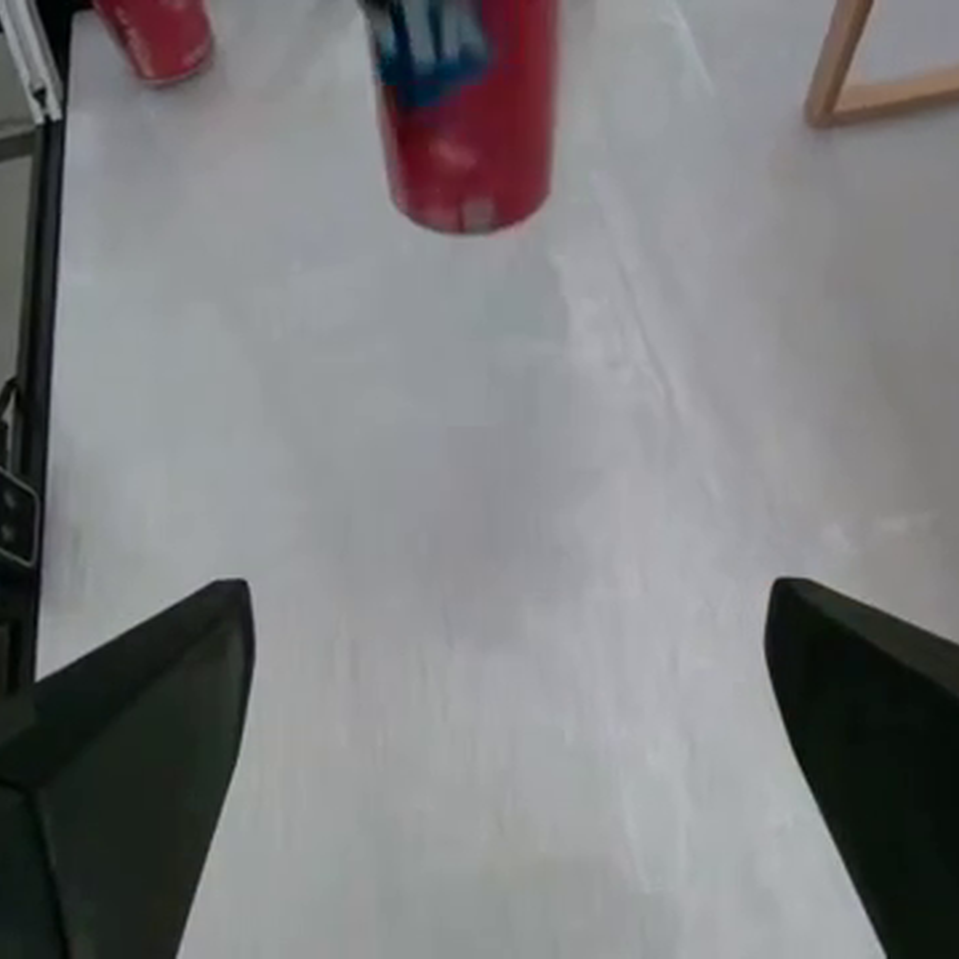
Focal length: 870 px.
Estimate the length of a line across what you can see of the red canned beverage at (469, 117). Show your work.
Real size ≈ 6.0 cm
Edge pixels: (382, 117), (555, 117)
Apparent size = 555 - 382 = 173 px
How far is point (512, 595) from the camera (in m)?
0.404
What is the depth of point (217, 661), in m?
0.088
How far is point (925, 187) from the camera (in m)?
0.477
